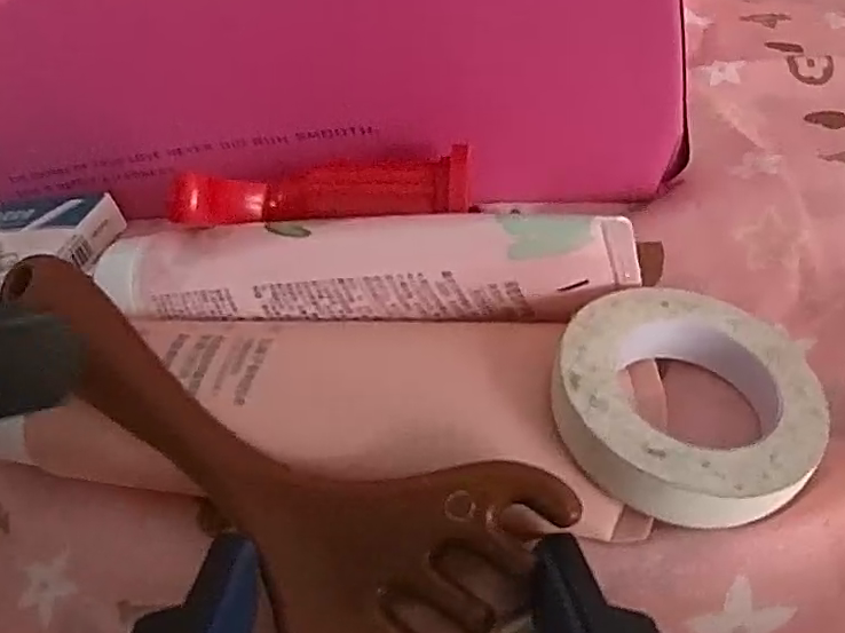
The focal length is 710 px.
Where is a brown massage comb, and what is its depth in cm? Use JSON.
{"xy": [346, 552], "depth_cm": 12.2}
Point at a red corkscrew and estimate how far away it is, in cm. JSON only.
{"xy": [339, 190], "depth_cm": 18.1}
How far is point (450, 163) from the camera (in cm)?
17.4
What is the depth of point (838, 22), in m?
0.264
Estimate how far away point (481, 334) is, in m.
0.156
